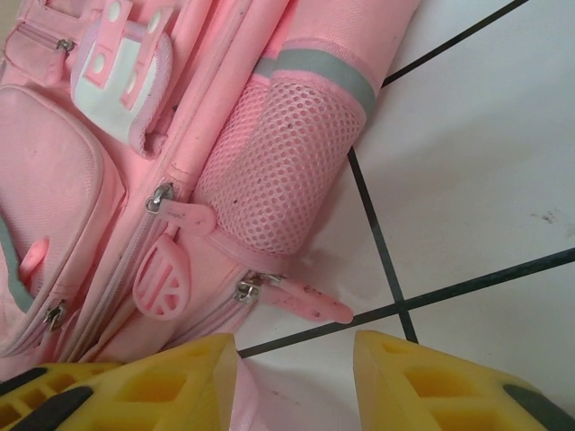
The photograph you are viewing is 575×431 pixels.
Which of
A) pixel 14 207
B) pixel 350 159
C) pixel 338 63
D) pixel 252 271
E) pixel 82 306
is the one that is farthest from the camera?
pixel 14 207

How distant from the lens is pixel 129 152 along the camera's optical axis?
0.204m

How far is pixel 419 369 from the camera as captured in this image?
7.0 centimetres

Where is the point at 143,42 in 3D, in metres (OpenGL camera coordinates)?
(-0.080, 0.098, -0.195)

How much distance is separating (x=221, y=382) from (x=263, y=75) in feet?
0.418

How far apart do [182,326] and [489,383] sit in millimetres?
139

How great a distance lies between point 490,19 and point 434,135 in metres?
0.054

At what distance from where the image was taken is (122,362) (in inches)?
7.17

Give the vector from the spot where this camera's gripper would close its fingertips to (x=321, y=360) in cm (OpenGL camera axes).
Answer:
(1.2, -2.5, -5.6)

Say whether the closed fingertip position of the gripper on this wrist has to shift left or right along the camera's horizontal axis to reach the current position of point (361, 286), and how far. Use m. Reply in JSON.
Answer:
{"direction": "right", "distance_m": 0.029}

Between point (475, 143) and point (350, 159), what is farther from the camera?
point (350, 159)

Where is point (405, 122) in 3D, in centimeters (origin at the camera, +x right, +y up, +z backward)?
(5.3, 4.3, -15.7)

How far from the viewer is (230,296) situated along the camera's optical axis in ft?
0.521

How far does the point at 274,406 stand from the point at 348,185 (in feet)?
0.343

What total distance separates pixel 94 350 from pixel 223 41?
0.559ft

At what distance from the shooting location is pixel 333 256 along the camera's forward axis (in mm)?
160

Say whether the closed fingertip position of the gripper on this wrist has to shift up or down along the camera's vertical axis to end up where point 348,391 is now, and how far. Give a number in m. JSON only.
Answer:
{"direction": "down", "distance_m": 0.033}

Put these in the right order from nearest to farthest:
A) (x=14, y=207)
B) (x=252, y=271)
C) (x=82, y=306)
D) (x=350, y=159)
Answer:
1. (x=252, y=271)
2. (x=350, y=159)
3. (x=82, y=306)
4. (x=14, y=207)

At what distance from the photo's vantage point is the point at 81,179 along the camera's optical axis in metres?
0.203

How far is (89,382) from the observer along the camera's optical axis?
6.7cm

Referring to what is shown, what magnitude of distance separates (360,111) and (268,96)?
0.038 meters

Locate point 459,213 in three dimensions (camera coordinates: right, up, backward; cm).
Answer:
(6.5, 0.2, -13.4)

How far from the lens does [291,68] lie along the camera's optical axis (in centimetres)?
13.4

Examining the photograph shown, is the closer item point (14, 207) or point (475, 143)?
point (475, 143)

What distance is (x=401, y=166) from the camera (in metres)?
0.153

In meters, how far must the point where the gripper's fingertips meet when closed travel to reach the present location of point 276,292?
0.056

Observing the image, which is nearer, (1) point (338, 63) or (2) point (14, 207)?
(1) point (338, 63)
